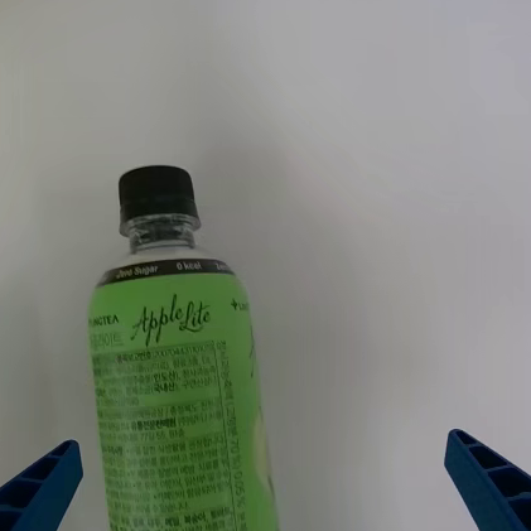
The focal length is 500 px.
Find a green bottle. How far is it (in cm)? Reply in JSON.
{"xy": [184, 457], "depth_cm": 16.4}
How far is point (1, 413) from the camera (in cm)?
22.3
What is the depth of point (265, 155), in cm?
24.1
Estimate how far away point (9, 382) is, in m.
0.224
